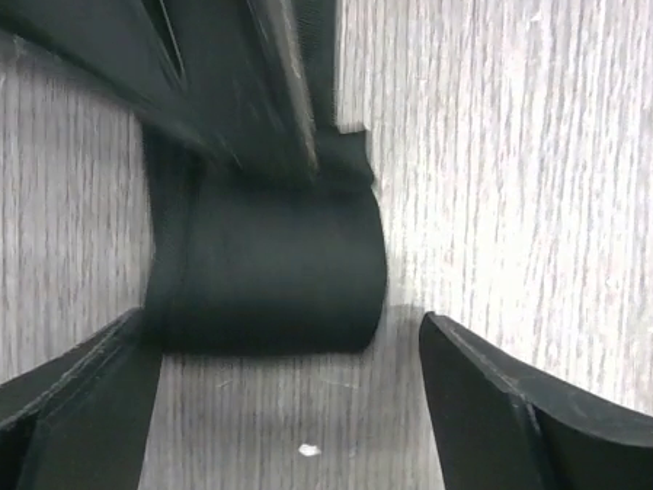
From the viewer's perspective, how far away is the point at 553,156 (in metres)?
0.159

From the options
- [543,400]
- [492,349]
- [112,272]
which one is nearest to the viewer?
[543,400]

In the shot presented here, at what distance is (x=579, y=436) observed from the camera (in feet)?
0.228

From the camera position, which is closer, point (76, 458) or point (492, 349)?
point (76, 458)

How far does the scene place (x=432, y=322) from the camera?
0.458 ft

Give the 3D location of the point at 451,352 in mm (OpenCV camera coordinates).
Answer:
(27, 23, 122)

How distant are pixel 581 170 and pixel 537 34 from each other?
0.039 meters

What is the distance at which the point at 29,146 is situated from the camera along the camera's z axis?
0.481ft

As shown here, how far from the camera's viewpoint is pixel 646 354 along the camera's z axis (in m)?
0.163

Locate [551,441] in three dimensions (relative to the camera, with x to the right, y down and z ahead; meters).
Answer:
(0.030, 0.026, 0.075)

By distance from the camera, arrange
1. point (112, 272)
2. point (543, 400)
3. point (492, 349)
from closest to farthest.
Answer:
point (543, 400)
point (492, 349)
point (112, 272)

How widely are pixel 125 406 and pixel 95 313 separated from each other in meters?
0.042

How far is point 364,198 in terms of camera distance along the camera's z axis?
154 millimetres

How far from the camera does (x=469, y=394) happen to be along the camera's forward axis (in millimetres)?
109

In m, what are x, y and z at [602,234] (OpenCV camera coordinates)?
(0.076, -0.003, 0.161)

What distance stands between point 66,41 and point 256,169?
0.045 metres

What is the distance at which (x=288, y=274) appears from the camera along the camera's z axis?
0.152 meters

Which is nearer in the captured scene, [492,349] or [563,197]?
[492,349]

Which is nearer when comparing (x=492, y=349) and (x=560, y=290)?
(x=492, y=349)

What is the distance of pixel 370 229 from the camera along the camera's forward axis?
0.507ft

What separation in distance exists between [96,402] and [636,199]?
0.147 m

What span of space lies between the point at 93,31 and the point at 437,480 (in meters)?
0.140

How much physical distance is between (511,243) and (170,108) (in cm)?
9.7
